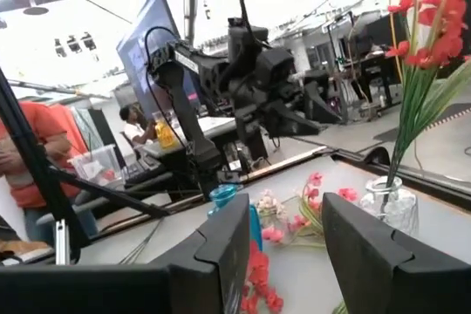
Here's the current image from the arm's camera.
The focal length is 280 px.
Which would survive longer if the image were gradually cropped from the left: the pink flower at 314,179 or the vase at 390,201? Format: JSON
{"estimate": "the vase"}
Where should a robot be, left or right of the vase, to pull it away from the side edge of the picture it's nearest? Format: JSON
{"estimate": "left"}
Suppose the pink flower at 314,179 gets bumped leftward in the photo. Does that move it toward the centre? Format: JSON
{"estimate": "yes"}
